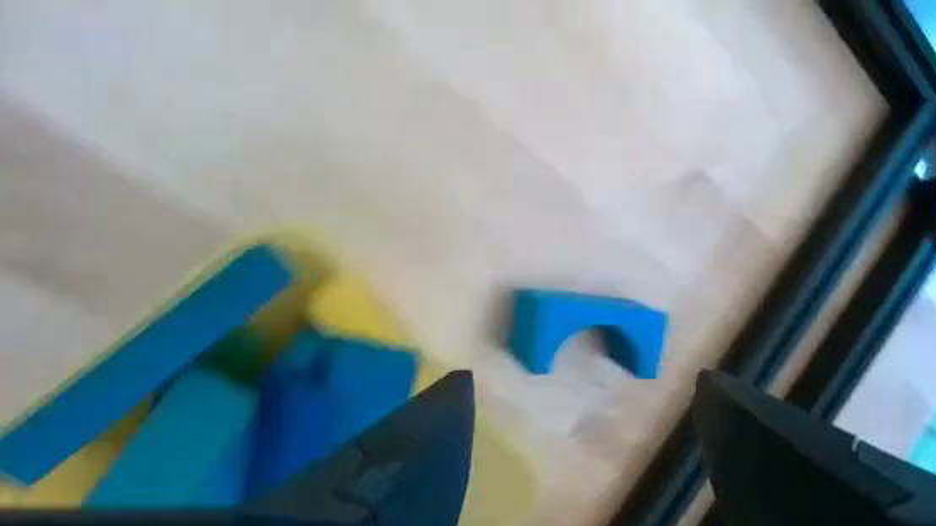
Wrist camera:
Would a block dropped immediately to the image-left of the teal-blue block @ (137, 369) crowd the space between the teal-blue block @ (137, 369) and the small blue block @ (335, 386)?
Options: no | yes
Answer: no
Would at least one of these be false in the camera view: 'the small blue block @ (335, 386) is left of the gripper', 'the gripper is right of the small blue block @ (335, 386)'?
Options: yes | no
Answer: no
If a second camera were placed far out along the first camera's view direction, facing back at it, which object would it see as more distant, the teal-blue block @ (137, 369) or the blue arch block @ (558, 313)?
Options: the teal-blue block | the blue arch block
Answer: the teal-blue block
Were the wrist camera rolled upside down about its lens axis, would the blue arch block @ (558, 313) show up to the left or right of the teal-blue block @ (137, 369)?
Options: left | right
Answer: left
